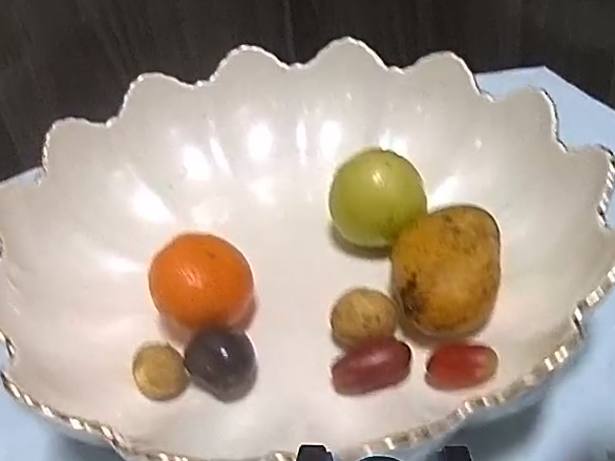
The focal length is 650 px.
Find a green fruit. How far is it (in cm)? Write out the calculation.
Position in the image: (375, 196)
Edges: (336, 236), (410, 161)
Size in the image = √((410 − 336)² + (236 − 161)²) = 105 px
Actual size ≈ 5.0 cm
Distance = focal length × actual size ÷ size in the image = 650 × 5.0 ÷ 105 = 31.0 cm
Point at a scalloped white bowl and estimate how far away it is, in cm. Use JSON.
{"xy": [283, 134], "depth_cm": 36.6}
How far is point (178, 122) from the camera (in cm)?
34.7
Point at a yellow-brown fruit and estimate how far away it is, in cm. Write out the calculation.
Position in the image: (446, 271)
Edges: (391, 275), (501, 275)
Size in the image = 501 − 391 = 110 px
Actual size ≈ 4.5 cm
Distance = focal length × actual size ÷ size in the image = 650 × 4.5 ÷ 110 = 26.6 cm
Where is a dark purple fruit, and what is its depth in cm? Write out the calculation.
Position in the image: (221, 359)
Edges: (185, 364), (256, 364)
Size in the image = 256 − 185 = 71 px
Actual size ≈ 2.9 cm
Distance = focal length × actual size ÷ size in the image = 650 × 2.9 ÷ 71 = 26.5 cm
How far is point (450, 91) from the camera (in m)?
0.345
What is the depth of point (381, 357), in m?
0.254
